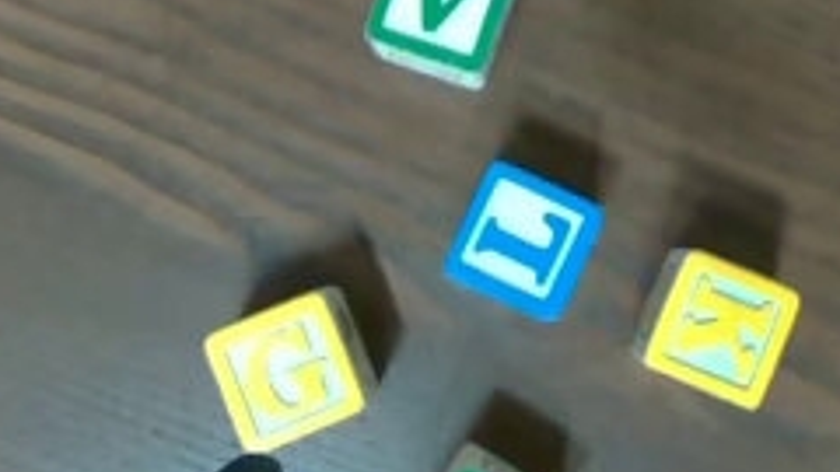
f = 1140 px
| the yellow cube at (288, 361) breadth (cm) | 3 |
